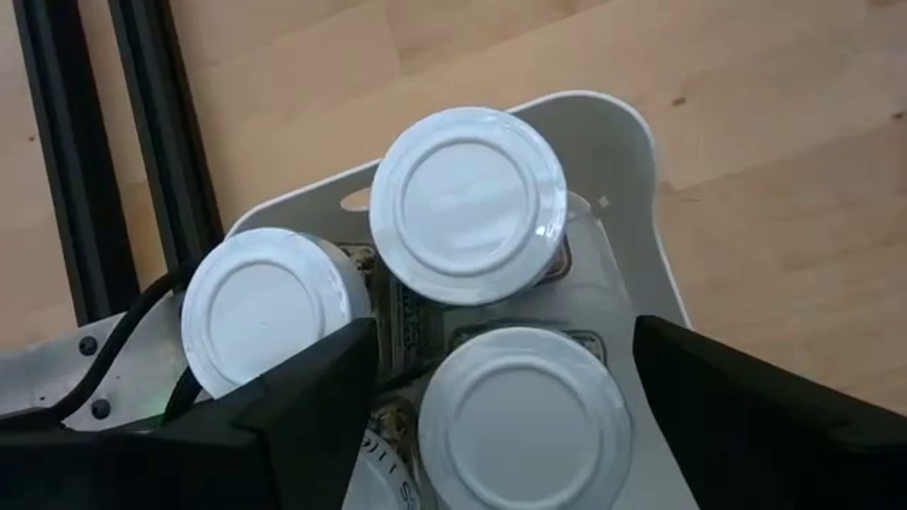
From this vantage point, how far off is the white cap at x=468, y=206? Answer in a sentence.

The distance from the camera to the white cap at x=468, y=206 is 0.100 metres.

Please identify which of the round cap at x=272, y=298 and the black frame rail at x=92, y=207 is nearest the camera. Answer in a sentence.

For the round cap at x=272, y=298 versus the black frame rail at x=92, y=207, closer to the camera is the round cap.

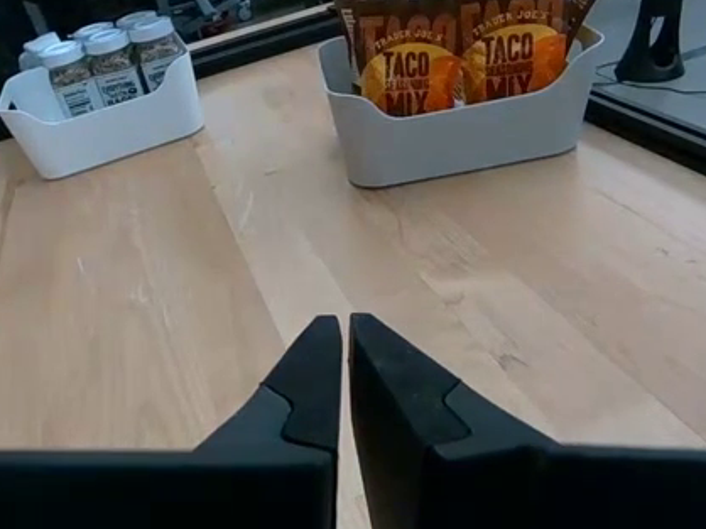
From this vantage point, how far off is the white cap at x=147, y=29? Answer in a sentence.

The distance from the camera to the white cap at x=147, y=29 is 0.540 metres.

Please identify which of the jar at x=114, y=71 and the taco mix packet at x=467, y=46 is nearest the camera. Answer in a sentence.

For the jar at x=114, y=71 versus the taco mix packet at x=467, y=46, closer to the camera is the taco mix packet.

